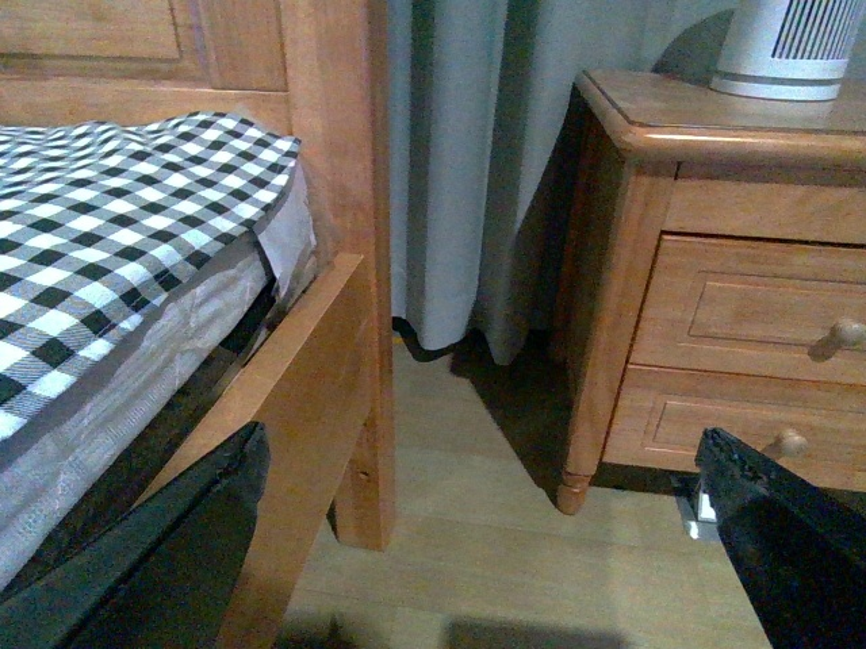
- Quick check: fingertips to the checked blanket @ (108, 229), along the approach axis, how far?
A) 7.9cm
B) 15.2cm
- B
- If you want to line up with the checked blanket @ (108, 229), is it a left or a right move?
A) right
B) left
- B
